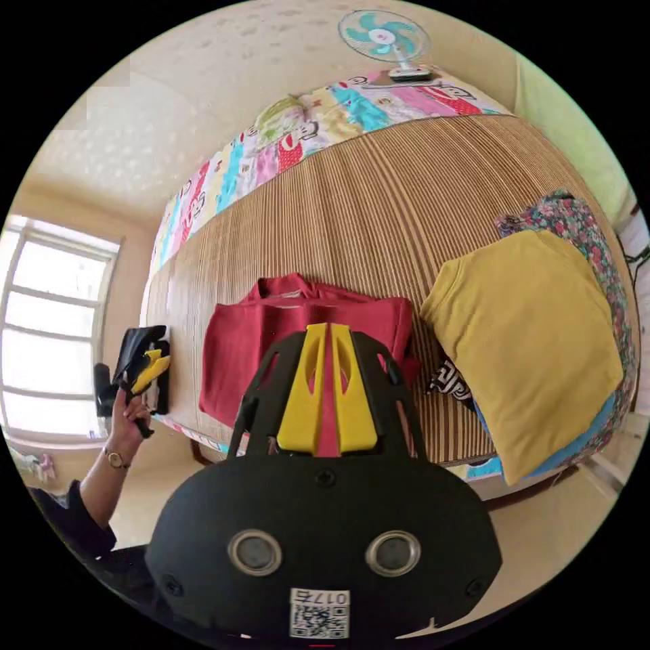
Checking the point at (x=268, y=498) against the point at (x=333, y=288), the farther from the camera turns out to be the point at (x=333, y=288).
The depth of the point at (x=464, y=221) is 208 millimeters.
The point at (x=336, y=284) sits 291 millimeters from the camera.
The depth of the point at (x=286, y=273) is 338 millimeters.
The point at (x=372, y=430) sits deeper in the scene than the point at (x=393, y=478), by 20 millimeters.
The distance from the point at (x=464, y=221) to the point at (x=372, y=430) is 314 millimeters.
The distance of the point at (x=333, y=288) from the point at (x=393, y=478) is about 261 millimeters.
